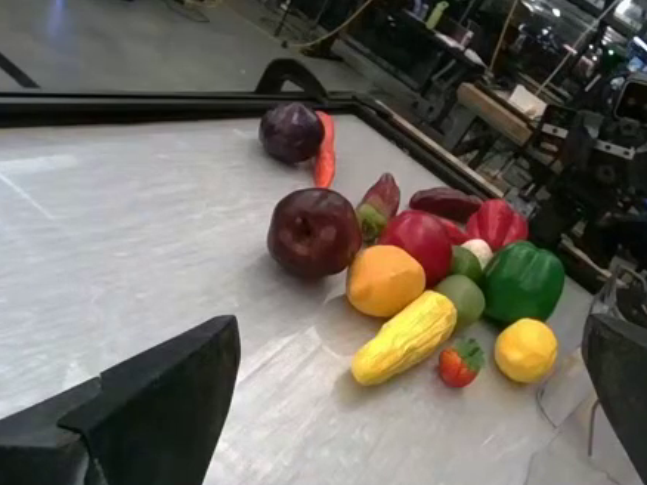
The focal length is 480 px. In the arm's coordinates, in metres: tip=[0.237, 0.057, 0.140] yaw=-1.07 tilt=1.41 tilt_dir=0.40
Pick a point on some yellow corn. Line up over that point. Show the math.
Yellow corn: pixel (411, 334)
Going straight down, the gripper lands: below the picture
Offset right in the picture ≈ 0.090 m
Offset up in the picture ≈ 0.170 m
Picture right, in the arm's axes = (cos(yaw), sin(yaw)) = (cos(-1.07), sin(-1.07)) = (0.480, -0.877)
Picture up, in the arm's axes = (-sin(yaw), cos(yaw)) = (0.877, 0.480)
Move = offset right × picture right + offset up × picture up = 0.090 × (0.480, -0.877) + 0.170 × (0.877, 0.480) = (0.192, 0.003) m
Goal = tip + move = (0.237, 0.057) + (0.192, 0.003) = (0.429, 0.060) m
Length of the move = √(0.192² + 0.003²) = 0.192 m
Lined up before the move (within 0.02 m)? 0.192 ≥ 0.02, so no
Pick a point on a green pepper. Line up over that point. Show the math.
Green pepper: pixel (522, 286)
Going straight down, the gripper lands: below the picture
Offset right in the picture ≈ 0.200 m
Offset up in the picture ≈ 0.274 m
Picture right, in the arm's axes = (cos(yaw), sin(yaw)) = (cos(-1.07), sin(-1.07)) = (0.480, -0.877)
Picture up, in the arm's axes = (-sin(yaw), cos(yaw)) = (0.877, 0.480)
Move = offset right × picture right + offset up × picture up = 0.200 × (0.480, -0.877) + 0.274 × (0.877, 0.480) = (0.336, -0.044) m
Goal = tip + move = (0.237, 0.057) + (0.336, -0.044) = (0.573, 0.013) m
Length of the move = √(0.336² + (-0.044)²) = 0.339 m
Lined up before the move (within 0.02 m)? 0.339 ≥ 0.02, so no
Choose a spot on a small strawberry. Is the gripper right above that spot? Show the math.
Small strawberry: pixel (460, 357)
Going straight down, the gripper lands: below the picture
Offset right in the picture ≈ 0.136 m
Offset up in the picture ≈ 0.178 m
Picture right, in the arm's axes = (cos(yaw), sin(yaw)) = (cos(-1.07), sin(-1.07)) = (0.480, -0.877)
Picture up, in the arm's axes = (-sin(yaw), cos(yaw)) = (0.877, 0.480)
Move = offset right × picture right + offset up × picture up = 0.136 × (0.480, -0.877) + 0.178 × (0.877, 0.480) = (0.221, -0.034) m
Goal = tip + move = (0.237, 0.057) + (0.221, -0.034) = (0.458, 0.023) m
Length of the move = √(0.221² + (-0.034)²) = 0.224 m
Lined up (within 0.02 m)? 0.224 ≥ 0.02, so no
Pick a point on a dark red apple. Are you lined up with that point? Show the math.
Dark red apple: pixel (315, 238)
Going straight down, the gripper lands: below the picture
Offset right in the picture ≈ 0.006 m
Offset up in the picture ≈ 0.211 m
Picture right, in the arm's axes = (cos(yaw), sin(yaw)) = (cos(-1.07), sin(-1.07)) = (0.480, -0.877)
Picture up, in the arm's axes = (-sin(yaw), cos(yaw)) = (0.877, 0.480)
Move = offset right × picture right + offset up × picture up = 0.006 × (0.480, -0.877) + 0.211 × (0.877, 0.480) = (0.188, 0.096) m
Goal = tip + move = (0.237, 0.057) + (0.188, 0.096) = (0.425, 0.153) m
Length of the move = √(0.188² + 0.096²) = 0.211 m
Lined up (within 0.02 m)? 0.211 ≥ 0.02, so no
